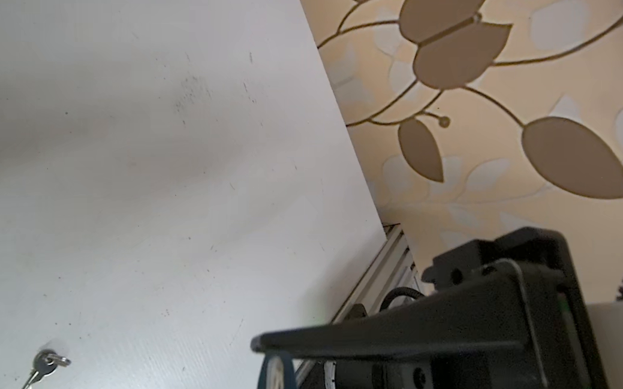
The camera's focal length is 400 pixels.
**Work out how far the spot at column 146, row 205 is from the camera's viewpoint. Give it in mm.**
About 326 mm from the camera.

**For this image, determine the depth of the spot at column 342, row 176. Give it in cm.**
I'd say 59.6 cm.

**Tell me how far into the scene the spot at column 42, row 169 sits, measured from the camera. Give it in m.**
0.266 m, roughly.

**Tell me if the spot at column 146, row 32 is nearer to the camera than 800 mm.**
yep

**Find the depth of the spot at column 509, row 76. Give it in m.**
I'd estimate 0.578 m.

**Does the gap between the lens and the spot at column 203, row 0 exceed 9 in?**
yep

